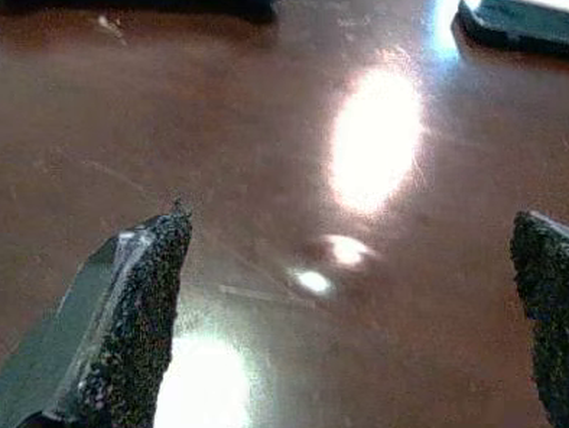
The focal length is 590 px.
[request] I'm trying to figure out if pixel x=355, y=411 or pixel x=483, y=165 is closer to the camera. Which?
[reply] pixel x=355, y=411
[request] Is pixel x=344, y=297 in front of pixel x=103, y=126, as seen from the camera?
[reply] yep
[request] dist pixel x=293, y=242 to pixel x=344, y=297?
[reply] 3 centimeters
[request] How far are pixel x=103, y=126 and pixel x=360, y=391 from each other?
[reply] 17 centimeters
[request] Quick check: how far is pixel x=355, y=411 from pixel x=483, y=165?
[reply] 17 centimeters
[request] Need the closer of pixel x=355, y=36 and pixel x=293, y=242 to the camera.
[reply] pixel x=293, y=242
